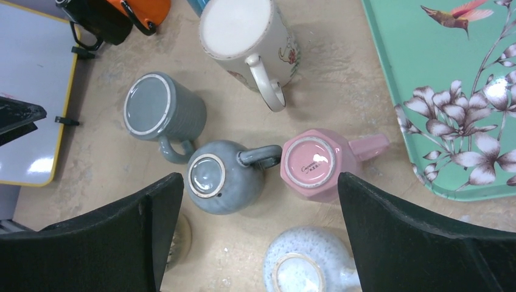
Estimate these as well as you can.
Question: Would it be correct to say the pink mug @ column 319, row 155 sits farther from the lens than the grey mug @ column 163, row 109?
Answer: no

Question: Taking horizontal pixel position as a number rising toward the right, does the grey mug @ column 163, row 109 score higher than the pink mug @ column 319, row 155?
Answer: no

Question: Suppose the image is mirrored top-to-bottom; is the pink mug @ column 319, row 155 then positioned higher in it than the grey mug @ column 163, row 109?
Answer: yes

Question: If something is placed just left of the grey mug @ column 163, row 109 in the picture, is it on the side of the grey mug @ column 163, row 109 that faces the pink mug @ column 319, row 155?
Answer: no

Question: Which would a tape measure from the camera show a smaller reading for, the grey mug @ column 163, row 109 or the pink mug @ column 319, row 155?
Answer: the pink mug

